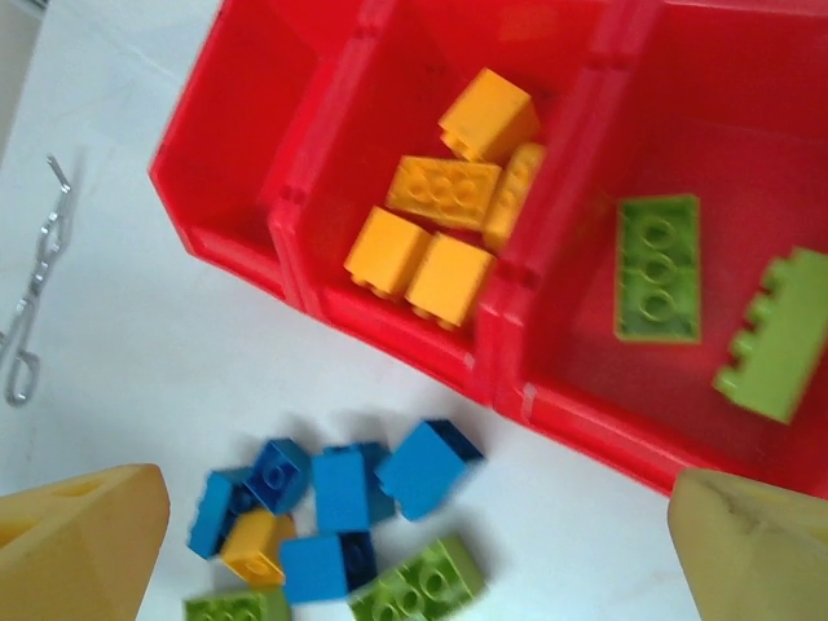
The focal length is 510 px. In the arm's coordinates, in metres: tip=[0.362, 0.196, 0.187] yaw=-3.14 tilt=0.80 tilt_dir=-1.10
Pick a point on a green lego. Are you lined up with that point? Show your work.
Green lego: pixel (778, 355)
Where the gripper would land if lowered vertically: (569, 453)
Error right in the image ≈ 0.084 m
Error up in the image ≈ 0.039 m
Image right, in the arm's axes = (cos(yaw), sin(yaw)) = (cos(-3.14), sin(-3.14)) = (-1.000, -0.002)
Image up, in the arm's axes = (-sin(yaw), cos(yaw)) = (0.002, -1.000)
Move = error right × image right + error up × image up = 0.084 × (-1.000, -0.002) + 0.039 × (0.002, -1.000) = (-0.084, -0.039) m
Target = tip + move = (0.362, 0.196) + (-0.084, -0.039) = (0.278, 0.157) m
Length of the move = √((-0.084)² + (-0.039)²) = 0.093 m
Lined up (within 0.02 m)? 0.093 ≥ 0.02, so no
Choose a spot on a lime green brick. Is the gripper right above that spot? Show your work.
Lime green brick: pixel (435, 582)
Where the gripper would land if lowered vertically: (569, 453)
Error right in the image ≈ -0.063 m
Error up in the image ≈ -0.061 m
Image right, in the arm's axes = (cos(yaw), sin(yaw)) = (cos(-3.14), sin(-3.14)) = (-1.000, -0.002)
Image up, in the arm's axes = (-sin(yaw), cos(yaw)) = (0.002, -1.000)
Move = error right × image right + error up × image up = -0.063 × (-1.000, -0.002) + (-0.061) × (0.002, -1.000) = (0.063, 0.061) m
Target = tip + move = (0.362, 0.196) + (0.063, 0.061) = (0.425, 0.257) m
Length of the move = √(0.063² + 0.061²) = 0.088 m
Lined up (within 0.02 m)? 0.088 ≥ 0.02, so no
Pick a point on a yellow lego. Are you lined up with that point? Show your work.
Yellow lego: pixel (493, 117)
Where the gripper would land if lowered vertically: (569, 453)
Error right in the image ≈ -0.021 m
Error up in the image ≈ 0.167 m
Image right, in the arm's axes = (cos(yaw), sin(yaw)) = (cos(-3.14), sin(-3.14)) = (-1.000, -0.002)
Image up, in the arm's axes = (-sin(yaw), cos(yaw)) = (0.002, -1.000)
Move = error right × image right + error up × image up = -0.021 × (-1.000, -0.002) + 0.167 × (0.002, -1.000) = (0.021, -0.167) m
Target = tip + move = (0.362, 0.196) + (0.021, -0.167) = (0.383, 0.029) m
Length of the move = √(0.021² + (-0.167)²) = 0.168 m
Lined up (within 0.02 m)? 0.168 ≥ 0.02, so no
